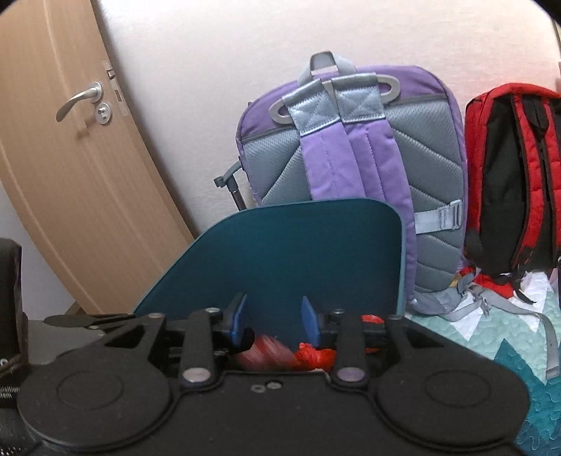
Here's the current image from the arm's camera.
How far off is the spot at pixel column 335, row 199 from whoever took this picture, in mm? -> 263 mm
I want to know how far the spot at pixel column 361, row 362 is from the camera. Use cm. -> 6.1 cm
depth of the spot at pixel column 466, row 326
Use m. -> 0.347 m
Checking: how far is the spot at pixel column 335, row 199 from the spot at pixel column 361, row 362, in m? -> 0.218 m
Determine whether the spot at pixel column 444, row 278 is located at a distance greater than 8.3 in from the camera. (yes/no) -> yes
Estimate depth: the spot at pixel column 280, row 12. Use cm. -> 35.0 cm
